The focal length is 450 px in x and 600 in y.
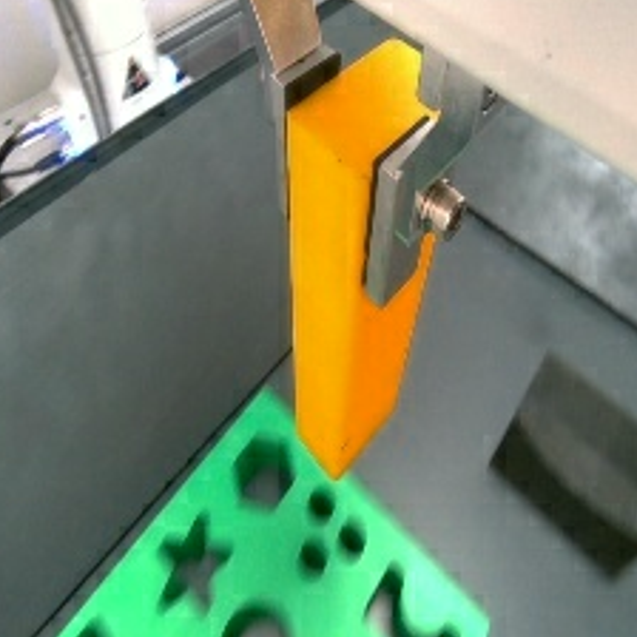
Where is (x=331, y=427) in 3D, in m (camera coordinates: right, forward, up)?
(0.006, 0.202, -0.037)

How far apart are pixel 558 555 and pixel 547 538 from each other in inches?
0.51

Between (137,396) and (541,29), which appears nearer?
(541,29)

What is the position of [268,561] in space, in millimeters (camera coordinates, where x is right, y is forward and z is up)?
(-38, 336, -139)

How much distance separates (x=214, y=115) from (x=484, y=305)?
33.9 centimetres

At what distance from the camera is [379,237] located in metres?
0.12

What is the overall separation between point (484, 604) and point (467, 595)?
14mm

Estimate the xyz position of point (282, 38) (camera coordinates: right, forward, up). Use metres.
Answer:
(-0.010, 0.122, 0.058)

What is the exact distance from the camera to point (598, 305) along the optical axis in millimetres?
524

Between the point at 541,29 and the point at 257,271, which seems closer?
the point at 541,29

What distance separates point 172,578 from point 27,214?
0.24 metres

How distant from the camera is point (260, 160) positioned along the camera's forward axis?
1.502 feet

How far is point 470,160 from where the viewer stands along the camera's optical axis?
1.949 ft

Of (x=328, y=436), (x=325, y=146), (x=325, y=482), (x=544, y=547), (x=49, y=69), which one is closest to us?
(x=325, y=146)

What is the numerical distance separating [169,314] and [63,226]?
101 millimetres

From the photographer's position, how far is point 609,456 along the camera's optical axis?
0.42 m

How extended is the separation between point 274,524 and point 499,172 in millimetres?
440

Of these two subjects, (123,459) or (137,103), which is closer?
(123,459)

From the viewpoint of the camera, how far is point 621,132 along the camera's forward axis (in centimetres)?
6.2

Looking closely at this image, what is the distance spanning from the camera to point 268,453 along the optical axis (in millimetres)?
404

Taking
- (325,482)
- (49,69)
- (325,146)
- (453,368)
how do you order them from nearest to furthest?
(325,146)
(325,482)
(453,368)
(49,69)

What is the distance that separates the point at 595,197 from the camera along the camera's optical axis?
52.1cm

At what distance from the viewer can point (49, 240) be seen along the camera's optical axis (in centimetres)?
35.1
